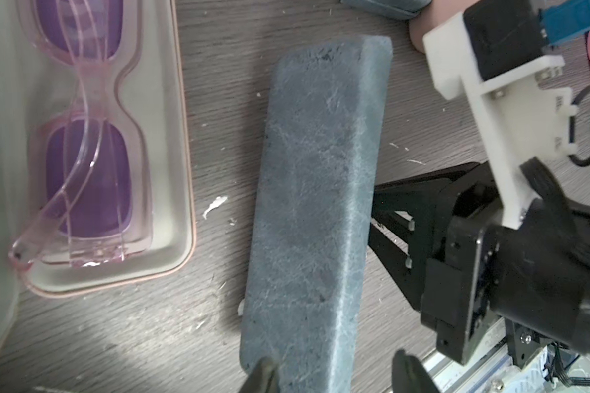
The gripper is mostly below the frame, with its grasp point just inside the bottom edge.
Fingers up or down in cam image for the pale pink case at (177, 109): Up.
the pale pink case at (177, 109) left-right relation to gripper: Left.
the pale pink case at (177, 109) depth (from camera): 173mm.
